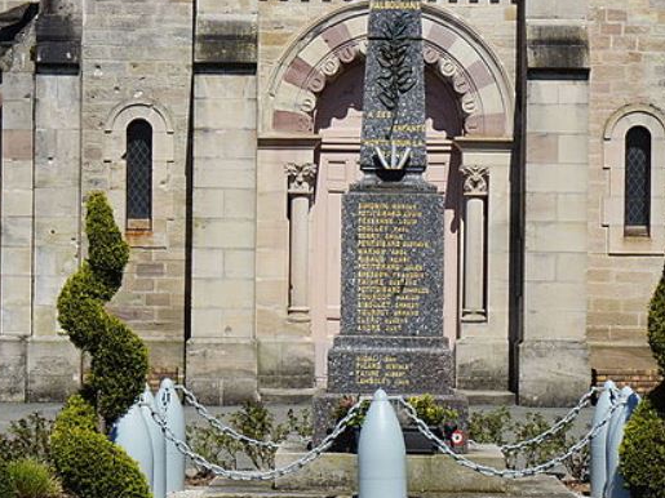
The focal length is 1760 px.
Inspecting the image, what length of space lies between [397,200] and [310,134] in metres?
9.40

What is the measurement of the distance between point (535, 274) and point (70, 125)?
6507 millimetres

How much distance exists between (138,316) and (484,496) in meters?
11.4

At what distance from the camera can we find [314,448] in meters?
14.1

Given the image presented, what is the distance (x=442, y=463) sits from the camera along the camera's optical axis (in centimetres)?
1354

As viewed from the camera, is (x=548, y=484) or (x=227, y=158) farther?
(x=227, y=158)

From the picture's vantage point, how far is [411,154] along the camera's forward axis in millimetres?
14576

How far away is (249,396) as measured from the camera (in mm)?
23087

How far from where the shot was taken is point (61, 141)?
23.6m

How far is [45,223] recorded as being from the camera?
2365 centimetres

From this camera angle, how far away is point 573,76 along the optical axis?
23.2 metres

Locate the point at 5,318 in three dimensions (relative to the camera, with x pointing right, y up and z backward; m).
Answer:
(-4.40, -0.93, -23.81)

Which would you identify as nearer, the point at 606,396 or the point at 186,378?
the point at 606,396

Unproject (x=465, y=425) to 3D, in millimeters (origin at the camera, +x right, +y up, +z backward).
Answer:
(1090, -1445, -14412)

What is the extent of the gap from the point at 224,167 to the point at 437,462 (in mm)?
10478

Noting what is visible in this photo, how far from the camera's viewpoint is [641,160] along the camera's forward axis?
79.0 feet

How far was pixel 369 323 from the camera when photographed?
1453cm

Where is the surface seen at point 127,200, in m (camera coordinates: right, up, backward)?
(-2.81, 0.66, -24.18)

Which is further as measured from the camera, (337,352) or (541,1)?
(541,1)

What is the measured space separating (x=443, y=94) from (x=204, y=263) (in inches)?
161

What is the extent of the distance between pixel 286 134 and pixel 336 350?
31.7 feet
